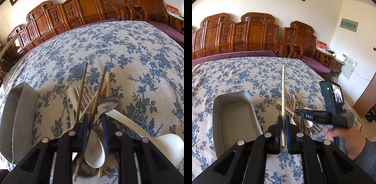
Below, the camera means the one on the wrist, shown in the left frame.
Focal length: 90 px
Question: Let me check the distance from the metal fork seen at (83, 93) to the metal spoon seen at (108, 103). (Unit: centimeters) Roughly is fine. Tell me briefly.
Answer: Roughly 6 centimeters in a straight line.

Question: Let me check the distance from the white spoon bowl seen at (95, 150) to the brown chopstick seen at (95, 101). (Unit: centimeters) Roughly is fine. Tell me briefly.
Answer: Roughly 7 centimeters in a straight line.

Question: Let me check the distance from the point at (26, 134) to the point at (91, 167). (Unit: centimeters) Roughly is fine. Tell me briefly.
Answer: Roughly 15 centimeters in a straight line.

